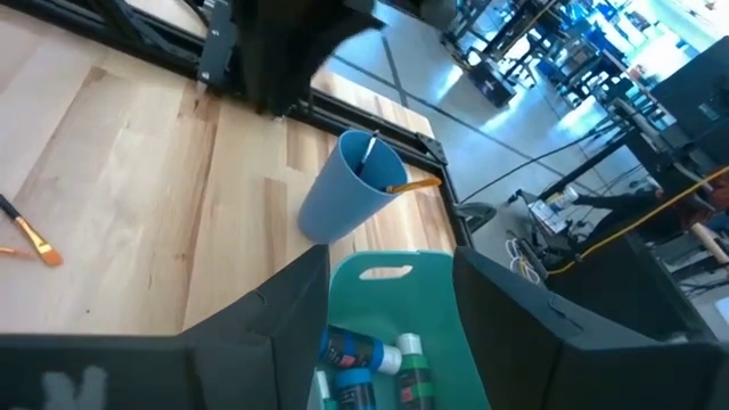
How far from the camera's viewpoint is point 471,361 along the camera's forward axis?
366 mm

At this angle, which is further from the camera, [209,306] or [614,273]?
[614,273]

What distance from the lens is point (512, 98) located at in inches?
164.04

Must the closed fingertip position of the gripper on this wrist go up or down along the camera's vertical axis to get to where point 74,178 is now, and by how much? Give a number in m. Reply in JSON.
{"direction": "up", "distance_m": 0.044}

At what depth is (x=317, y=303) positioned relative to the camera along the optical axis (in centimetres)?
8.7

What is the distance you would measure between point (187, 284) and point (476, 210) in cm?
46.6

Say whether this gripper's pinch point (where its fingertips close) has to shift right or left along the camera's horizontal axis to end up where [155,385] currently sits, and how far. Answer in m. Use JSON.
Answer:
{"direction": "left", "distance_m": 0.030}

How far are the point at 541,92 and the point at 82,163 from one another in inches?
231.52

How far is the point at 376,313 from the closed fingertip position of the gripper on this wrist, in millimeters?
299

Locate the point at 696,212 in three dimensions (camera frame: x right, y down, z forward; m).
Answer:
(1.965, 0.029, 2.137)

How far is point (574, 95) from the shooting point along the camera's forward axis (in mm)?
5057

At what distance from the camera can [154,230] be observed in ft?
1.10

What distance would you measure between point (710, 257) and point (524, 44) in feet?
10.84

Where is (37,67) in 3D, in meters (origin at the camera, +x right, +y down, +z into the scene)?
(-0.323, -0.139, 0.364)

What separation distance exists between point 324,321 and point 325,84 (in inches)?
23.71

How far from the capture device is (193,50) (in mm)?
489

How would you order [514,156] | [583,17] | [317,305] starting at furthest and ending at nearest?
[583,17] > [514,156] > [317,305]

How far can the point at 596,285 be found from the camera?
215.4 cm

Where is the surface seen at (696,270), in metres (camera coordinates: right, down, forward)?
(2.152, 0.405, 2.341)

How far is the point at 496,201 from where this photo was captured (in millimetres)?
2711

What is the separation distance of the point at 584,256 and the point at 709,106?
1022 millimetres

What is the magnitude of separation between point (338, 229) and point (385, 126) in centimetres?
30.3

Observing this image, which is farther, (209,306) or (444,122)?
(444,122)

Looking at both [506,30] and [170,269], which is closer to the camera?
[170,269]

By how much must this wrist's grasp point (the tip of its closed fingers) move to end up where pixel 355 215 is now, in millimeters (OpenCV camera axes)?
(-16, -10, 275)

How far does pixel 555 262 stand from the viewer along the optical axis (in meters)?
2.41

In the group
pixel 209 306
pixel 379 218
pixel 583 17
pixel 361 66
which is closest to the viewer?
pixel 209 306
